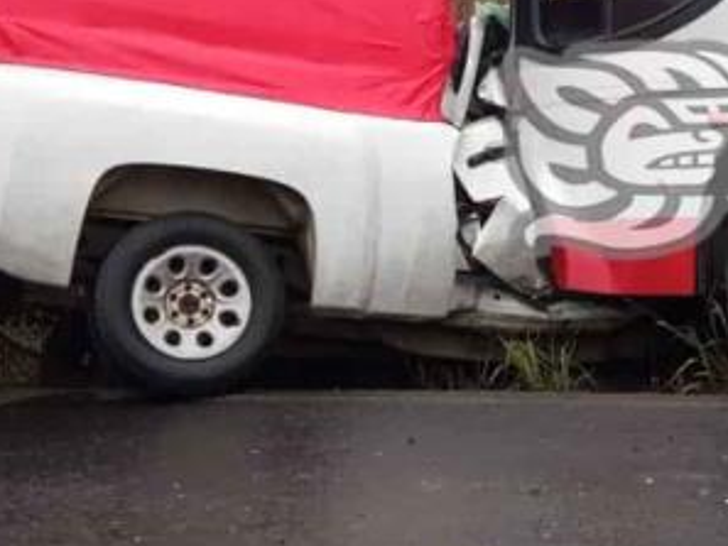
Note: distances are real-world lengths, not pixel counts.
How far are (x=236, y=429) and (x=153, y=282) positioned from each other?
2.77 feet

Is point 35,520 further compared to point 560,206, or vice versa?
point 560,206

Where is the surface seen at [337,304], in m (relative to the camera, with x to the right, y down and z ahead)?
(-0.11, 0.13, 7.83)

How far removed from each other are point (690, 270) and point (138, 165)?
7.68ft

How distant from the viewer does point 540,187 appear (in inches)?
319

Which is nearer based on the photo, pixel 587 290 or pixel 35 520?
pixel 35 520

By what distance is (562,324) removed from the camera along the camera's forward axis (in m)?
8.23

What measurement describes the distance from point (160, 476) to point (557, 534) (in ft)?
5.36

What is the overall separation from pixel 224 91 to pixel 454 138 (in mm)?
1064

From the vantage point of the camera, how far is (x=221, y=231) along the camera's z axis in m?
7.67

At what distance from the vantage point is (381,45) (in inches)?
314

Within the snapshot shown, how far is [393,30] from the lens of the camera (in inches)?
314

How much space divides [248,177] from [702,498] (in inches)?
107

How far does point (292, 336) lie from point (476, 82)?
1.43 meters

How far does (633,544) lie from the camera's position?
522 cm

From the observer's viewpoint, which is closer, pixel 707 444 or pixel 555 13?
pixel 707 444

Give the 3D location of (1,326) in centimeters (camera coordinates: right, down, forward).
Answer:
(-177, 26, 917)

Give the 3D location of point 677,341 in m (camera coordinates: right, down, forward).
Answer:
(1.43, 0.31, 8.50)

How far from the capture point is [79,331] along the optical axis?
8.98 meters

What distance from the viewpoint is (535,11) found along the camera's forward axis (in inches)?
331

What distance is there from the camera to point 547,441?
6602 mm
